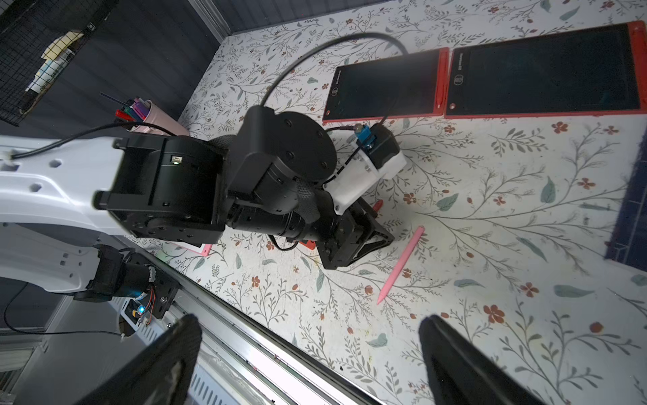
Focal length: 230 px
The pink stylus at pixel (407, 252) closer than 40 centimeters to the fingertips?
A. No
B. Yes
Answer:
B
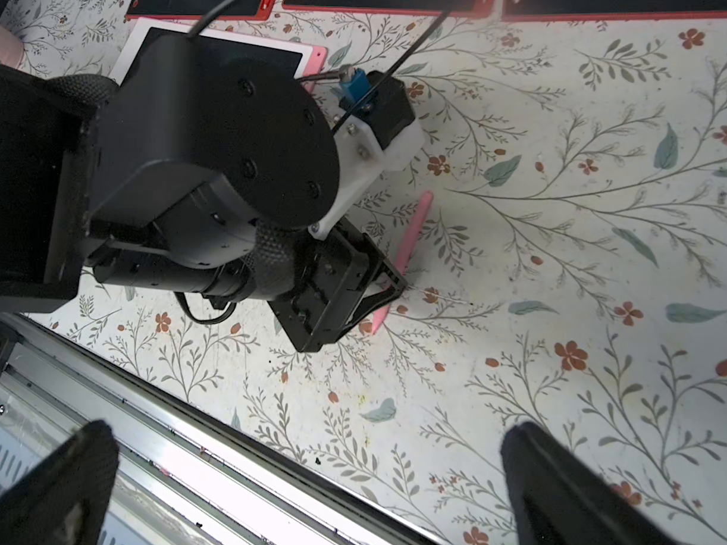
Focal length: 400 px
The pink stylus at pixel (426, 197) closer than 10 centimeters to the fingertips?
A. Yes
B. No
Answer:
B
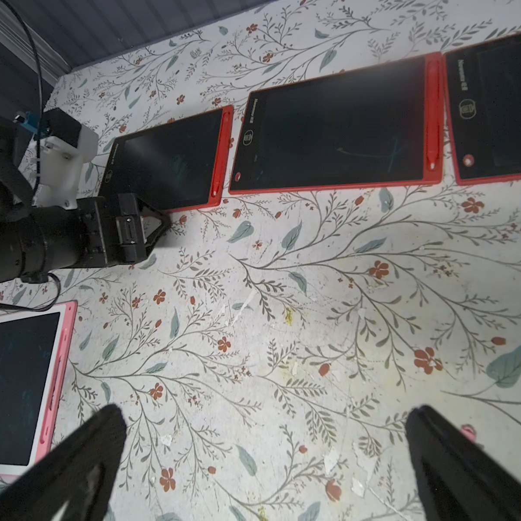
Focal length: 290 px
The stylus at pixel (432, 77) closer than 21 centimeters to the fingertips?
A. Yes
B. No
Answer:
B
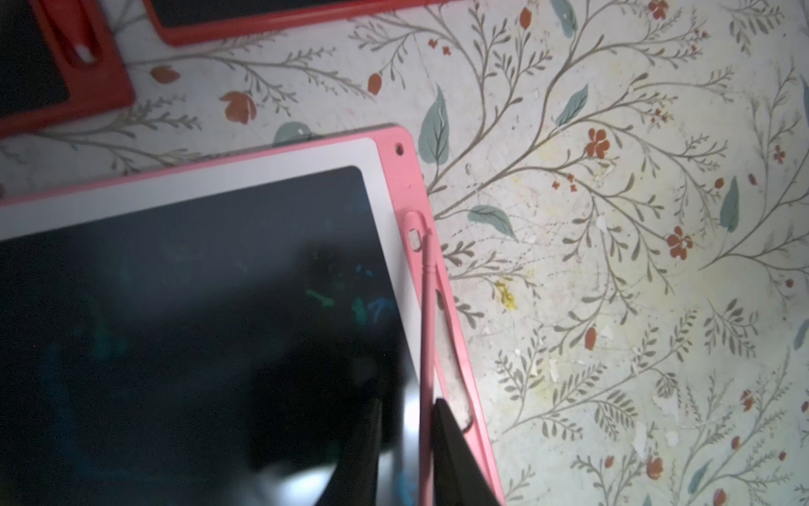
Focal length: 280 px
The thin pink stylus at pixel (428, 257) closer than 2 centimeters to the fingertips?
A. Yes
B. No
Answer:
B
